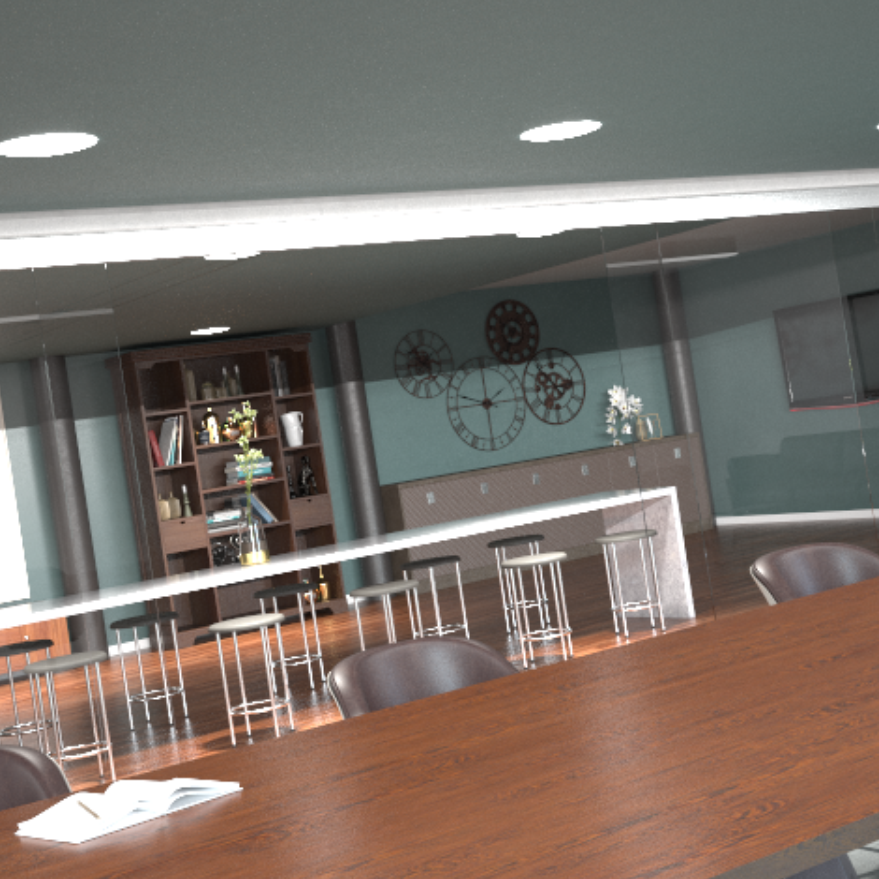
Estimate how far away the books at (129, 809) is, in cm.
248.7
